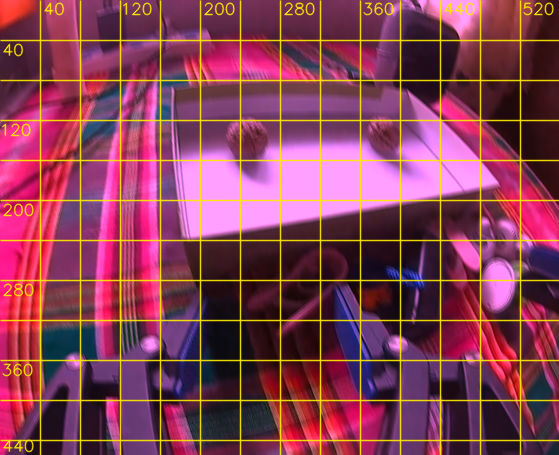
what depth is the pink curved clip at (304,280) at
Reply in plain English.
Roughly 5.0 in from the viewpoint.
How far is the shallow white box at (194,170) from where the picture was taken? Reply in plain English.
I'd say 6.8 in.
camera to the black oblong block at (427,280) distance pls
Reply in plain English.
4.7 in.
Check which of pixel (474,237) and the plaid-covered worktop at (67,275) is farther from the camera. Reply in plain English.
That would be pixel (474,237).
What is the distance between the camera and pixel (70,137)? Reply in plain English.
7.3 in.
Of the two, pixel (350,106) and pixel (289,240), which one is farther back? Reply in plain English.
Pixel (350,106) sits farther back.
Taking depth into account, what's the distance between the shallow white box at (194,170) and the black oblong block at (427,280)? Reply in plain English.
Close to 6.1 in.
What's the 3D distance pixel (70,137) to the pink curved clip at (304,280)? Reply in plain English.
Straight line: 9.3 in.
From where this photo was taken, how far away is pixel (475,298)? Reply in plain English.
About 5.7 in.
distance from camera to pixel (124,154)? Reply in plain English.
The depth is 7.1 in.
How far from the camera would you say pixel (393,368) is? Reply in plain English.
Approximately 2.8 in.
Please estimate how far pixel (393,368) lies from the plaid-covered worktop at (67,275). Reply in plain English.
Roughly 6.4 in in a straight line.
